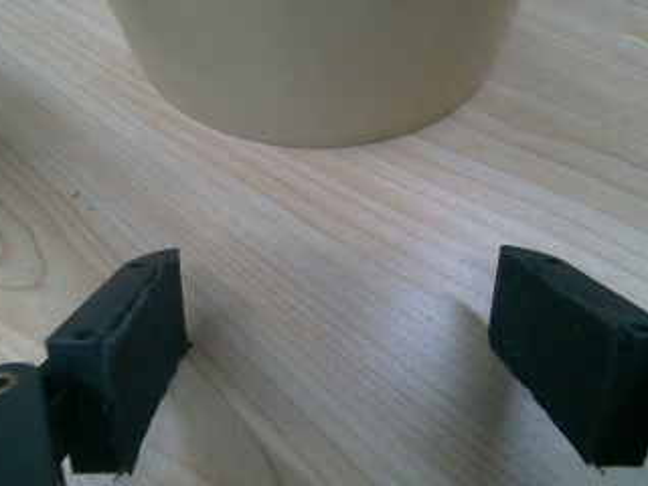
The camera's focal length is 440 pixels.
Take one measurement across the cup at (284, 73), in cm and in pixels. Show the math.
Actual span ~ 10.6 cm
Opposite edges: (146, 73), (487, 73)
Apparent span = 487 - 146 = 341 px
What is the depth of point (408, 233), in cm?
11.7
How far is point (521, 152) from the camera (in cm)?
13.1
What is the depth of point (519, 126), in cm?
13.6
